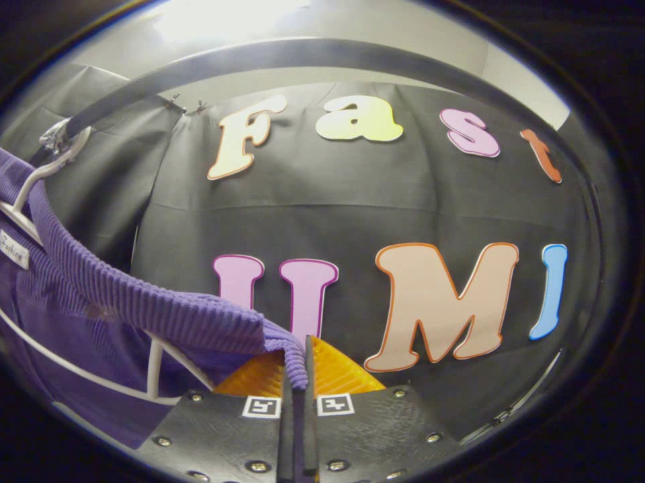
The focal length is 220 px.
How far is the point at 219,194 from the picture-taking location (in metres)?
0.523

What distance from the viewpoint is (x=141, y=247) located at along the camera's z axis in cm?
49.0

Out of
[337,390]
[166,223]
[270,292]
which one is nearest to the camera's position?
[337,390]

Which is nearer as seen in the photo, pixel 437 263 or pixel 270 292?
pixel 437 263

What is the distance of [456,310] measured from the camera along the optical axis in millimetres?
351

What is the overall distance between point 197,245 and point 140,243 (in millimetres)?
242

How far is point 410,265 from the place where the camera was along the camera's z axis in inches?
14.51

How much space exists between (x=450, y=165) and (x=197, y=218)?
0.689 meters

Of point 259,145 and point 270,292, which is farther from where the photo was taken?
point 259,145

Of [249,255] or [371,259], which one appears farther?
[249,255]

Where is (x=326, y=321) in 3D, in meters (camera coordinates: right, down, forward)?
(0.012, 0.183, 0.404)

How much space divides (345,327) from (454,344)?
0.838 ft

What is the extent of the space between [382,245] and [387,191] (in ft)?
0.449

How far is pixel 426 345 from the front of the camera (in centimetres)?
35.4

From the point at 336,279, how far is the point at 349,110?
1.768 feet

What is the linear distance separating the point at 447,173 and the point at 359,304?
1.315ft

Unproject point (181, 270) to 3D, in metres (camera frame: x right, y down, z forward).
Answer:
(-0.376, 0.089, 0.480)

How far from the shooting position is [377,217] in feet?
1.393

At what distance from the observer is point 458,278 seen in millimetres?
365

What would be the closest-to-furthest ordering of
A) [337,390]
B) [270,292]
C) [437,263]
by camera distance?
[337,390], [437,263], [270,292]

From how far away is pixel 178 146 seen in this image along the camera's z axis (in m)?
0.592

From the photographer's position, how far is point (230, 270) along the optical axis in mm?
467

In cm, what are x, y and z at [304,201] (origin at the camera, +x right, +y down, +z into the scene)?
(-4.0, -10.1, 46.7)
